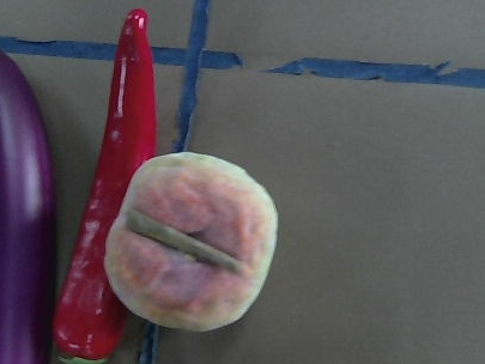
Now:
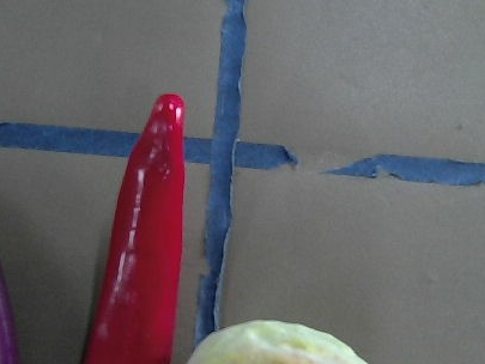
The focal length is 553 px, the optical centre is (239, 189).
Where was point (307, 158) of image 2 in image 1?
[251, 61]
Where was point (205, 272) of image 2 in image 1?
[177, 138]
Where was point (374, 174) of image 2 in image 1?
[299, 72]
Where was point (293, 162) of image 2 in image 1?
[242, 64]
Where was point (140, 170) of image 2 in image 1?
[123, 60]
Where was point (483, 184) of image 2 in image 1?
[381, 79]
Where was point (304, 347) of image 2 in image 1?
[202, 159]
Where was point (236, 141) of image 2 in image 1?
[202, 50]
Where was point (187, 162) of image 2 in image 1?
[168, 64]
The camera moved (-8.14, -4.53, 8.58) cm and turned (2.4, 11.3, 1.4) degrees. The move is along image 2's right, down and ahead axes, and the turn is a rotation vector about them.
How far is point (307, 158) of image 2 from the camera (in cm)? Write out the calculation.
Match in image 1: (251, 61)
Lens distortion: small
Without the rotation = (251, 61) rotated by (-2.4, -11.3, -1.4) degrees = (138, 85)
Disparity in x = 138 − 307 = -169 px
Pixels from centre = 138 − 239 = -101 px
Depth = (focal length × move right − pixels from centre × move ahead) ÷ disparity = (553 × (-8.14) − (-101) × 8.58) ÷ (-169) = (-4501.42 − (-866.58)) ÷ (-169) = -3634.84 ÷ (-169) = 21.5 cm
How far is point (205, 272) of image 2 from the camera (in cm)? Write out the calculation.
Match in image 1: (177, 138)
Lens distortion: small
Without the rotation = (177, 138) rotated by (-2.4, -11.3, -1.4) degrees = (62, 163)
Disparity in x = 62 − 205 = -143 px
Pixels from centre = 62 − 239 = -177 px
Depth = (focal length × move right − pixels from centre × move ahead) ÷ disparity = (553 × (-8.14) − (-177) × 8.58) ÷ (-143) = (-4501.42 − (-1518.66)) ÷ (-143) = -2982.76 ÷ (-143) = 20.9 cm
